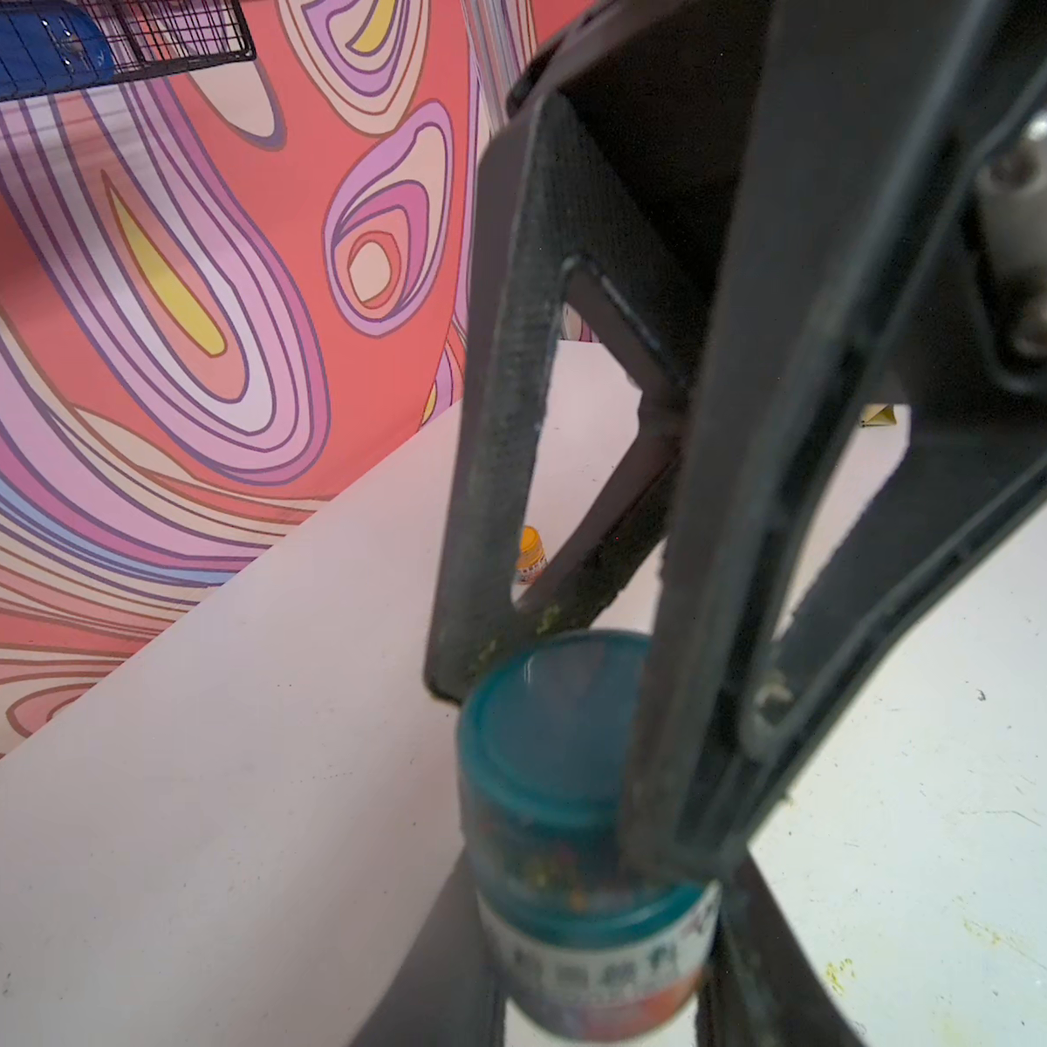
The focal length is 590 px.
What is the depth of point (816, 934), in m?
0.281
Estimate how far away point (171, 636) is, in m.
0.529
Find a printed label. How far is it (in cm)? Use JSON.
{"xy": [617, 975], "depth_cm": 6.6}
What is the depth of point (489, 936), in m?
0.072
